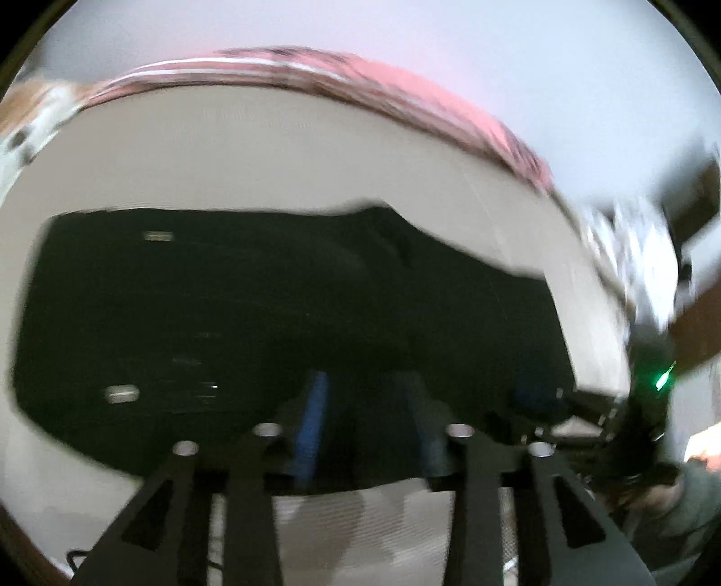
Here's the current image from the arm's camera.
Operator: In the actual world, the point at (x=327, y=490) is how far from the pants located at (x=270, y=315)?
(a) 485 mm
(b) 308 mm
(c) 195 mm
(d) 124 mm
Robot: (d) 124 mm
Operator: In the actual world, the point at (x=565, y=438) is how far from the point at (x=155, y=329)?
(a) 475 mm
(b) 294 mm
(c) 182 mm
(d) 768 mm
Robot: (b) 294 mm
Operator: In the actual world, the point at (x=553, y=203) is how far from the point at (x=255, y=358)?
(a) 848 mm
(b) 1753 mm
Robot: (a) 848 mm
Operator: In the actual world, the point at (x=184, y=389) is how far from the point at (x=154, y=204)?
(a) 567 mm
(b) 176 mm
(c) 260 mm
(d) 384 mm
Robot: (b) 176 mm
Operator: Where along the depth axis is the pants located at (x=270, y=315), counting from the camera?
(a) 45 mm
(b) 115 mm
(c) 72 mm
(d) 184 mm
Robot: (d) 184 mm
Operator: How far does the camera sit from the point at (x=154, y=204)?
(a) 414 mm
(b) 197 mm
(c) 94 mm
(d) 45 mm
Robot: (b) 197 mm
